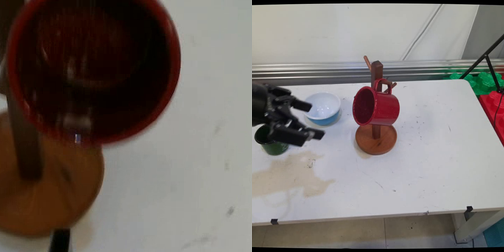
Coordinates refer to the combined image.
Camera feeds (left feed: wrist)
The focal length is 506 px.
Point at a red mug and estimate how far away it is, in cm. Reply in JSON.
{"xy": [91, 54], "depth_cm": 35.7}
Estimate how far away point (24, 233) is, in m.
0.485
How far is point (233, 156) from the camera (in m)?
0.548
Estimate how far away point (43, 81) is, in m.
0.349
